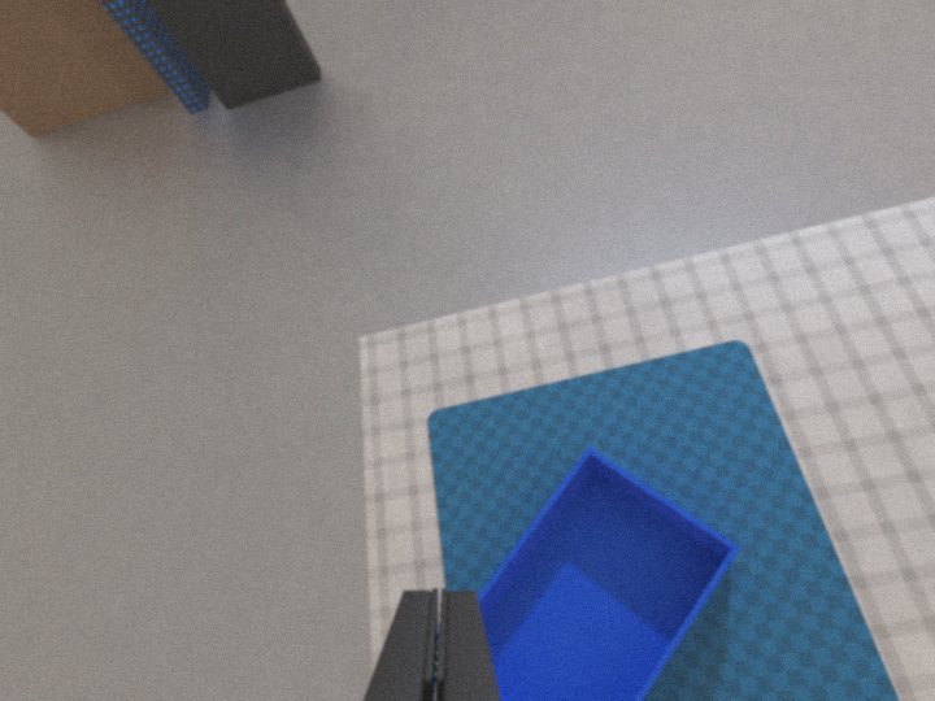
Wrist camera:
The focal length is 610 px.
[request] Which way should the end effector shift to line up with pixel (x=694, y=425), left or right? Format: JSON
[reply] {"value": "right"}
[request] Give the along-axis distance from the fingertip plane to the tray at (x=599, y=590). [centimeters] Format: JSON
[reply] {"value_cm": 25.4}
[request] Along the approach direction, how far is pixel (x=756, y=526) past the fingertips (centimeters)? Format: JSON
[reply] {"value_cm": 26.3}
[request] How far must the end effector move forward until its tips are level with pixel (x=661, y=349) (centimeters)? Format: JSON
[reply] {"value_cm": 37.1}
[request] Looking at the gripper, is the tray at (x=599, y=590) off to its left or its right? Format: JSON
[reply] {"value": "right"}
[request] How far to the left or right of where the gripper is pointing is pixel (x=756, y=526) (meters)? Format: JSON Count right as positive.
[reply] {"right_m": 0.206}
